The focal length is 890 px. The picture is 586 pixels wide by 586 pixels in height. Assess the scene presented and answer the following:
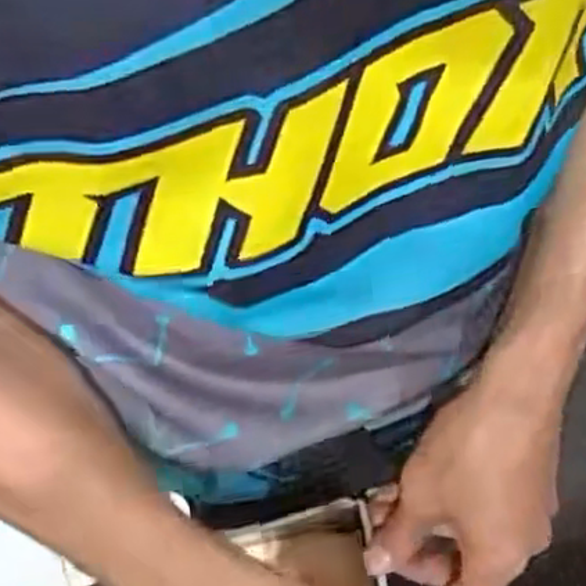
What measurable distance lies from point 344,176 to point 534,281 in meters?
0.132

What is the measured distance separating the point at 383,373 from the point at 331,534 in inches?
6.11

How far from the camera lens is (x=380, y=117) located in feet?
1.000

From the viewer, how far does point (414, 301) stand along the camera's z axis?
383 mm

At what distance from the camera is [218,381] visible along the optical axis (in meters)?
0.447

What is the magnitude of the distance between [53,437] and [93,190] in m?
0.161

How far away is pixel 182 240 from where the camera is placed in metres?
0.306

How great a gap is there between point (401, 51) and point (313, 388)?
20.3 centimetres

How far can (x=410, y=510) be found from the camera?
0.440m

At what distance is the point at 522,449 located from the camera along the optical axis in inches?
16.01

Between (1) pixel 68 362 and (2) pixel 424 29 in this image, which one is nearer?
(2) pixel 424 29

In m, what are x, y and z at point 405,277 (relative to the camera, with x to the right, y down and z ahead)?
(0.048, -0.006, 0.378)

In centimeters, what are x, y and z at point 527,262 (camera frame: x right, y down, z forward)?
(10.9, -1.4, 40.6)

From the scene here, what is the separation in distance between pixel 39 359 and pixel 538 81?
247mm

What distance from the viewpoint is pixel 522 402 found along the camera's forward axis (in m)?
0.400

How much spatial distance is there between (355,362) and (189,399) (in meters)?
0.084

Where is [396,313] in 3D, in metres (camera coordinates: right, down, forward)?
(0.046, 0.009, 0.389)

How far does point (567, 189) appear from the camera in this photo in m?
0.392

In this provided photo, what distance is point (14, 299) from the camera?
1.343 ft

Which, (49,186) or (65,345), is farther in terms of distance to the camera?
(65,345)
